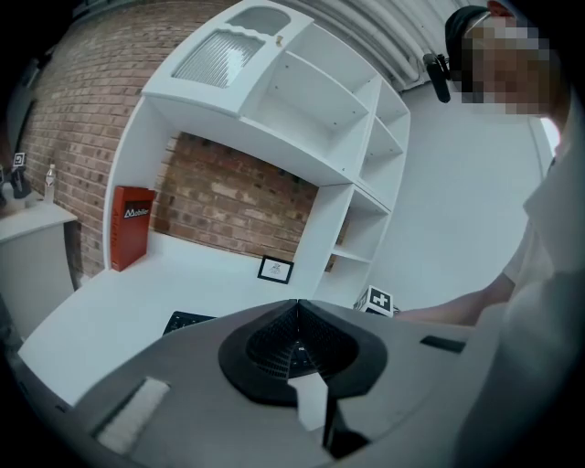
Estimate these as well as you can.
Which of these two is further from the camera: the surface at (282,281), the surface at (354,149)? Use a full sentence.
Out of the surface at (282,281) and the surface at (354,149), the one further from the camera is the surface at (282,281).
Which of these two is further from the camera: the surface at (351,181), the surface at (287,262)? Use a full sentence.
Out of the surface at (351,181) and the surface at (287,262), the one further from the camera is the surface at (287,262).
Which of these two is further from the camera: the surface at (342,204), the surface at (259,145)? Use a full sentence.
Out of the surface at (342,204) and the surface at (259,145), the one further from the camera is the surface at (342,204).
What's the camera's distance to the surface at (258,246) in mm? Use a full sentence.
The surface at (258,246) sits 697 mm from the camera.
